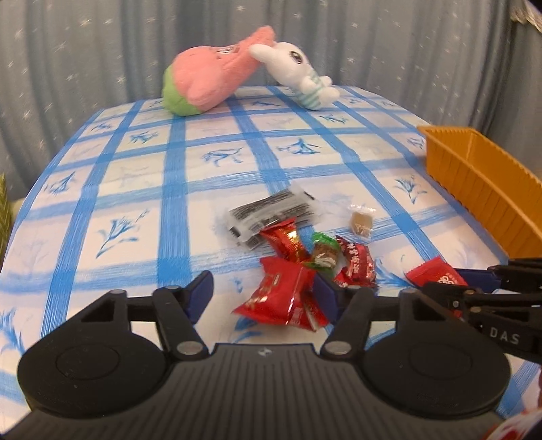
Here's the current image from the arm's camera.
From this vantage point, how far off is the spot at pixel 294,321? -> 14.3 centimeters
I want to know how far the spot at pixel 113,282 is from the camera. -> 17.9 centimeters
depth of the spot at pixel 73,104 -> 52.1 centimeters
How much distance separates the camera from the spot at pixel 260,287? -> 15.8 centimeters
